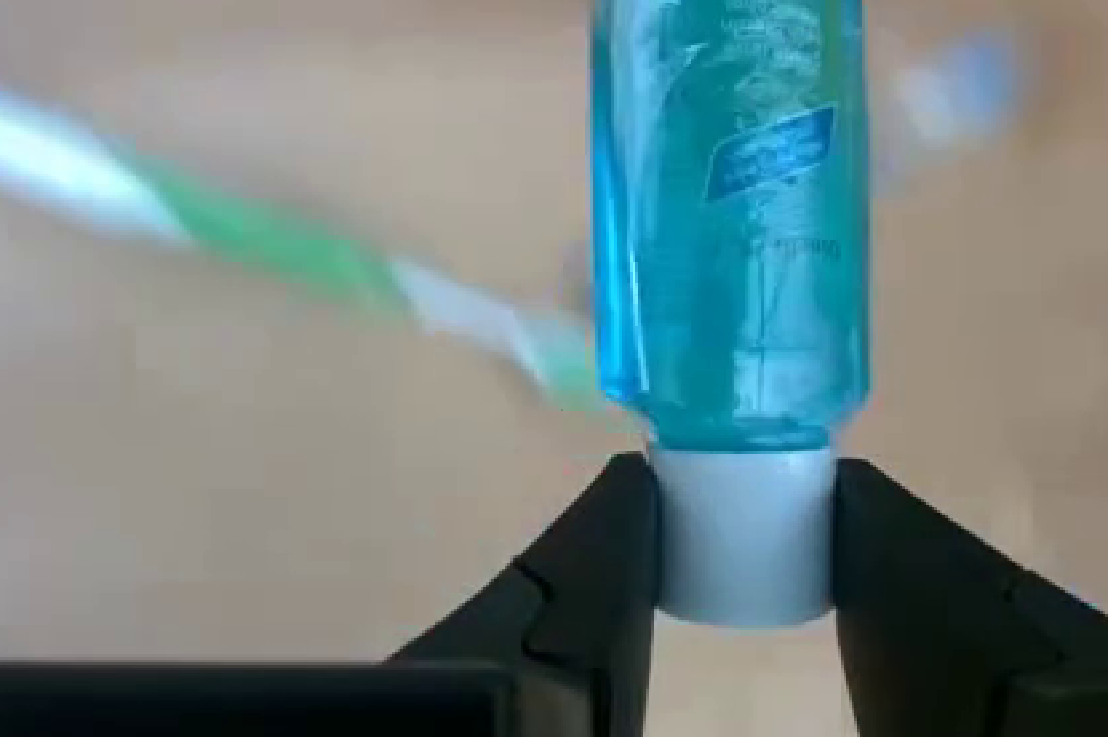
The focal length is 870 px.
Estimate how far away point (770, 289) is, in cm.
9.6
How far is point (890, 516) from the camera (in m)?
0.087
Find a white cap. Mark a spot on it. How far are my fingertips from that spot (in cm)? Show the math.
Where the fingertips would meet: pixel (736, 496), depth ≈ 11.0 cm
White cap: pixel (746, 500), depth ≈ 9.5 cm
Ahead = object depth - fingertip depth = 9.5 - 11.0 = -1.5 cm
Right of the fingertips ≈ 0.0 cm
Down from the fingertips ≈ -0.2 cm
Total distance = sqrt(ahead^2 + right^2 + down^2) = sqrt((-1.5)^2 + 0.0^2 + (-0.2)^2) = 1.5 cm
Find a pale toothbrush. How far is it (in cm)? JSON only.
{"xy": [36, 153], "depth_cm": 15.8}
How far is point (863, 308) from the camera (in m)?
0.102
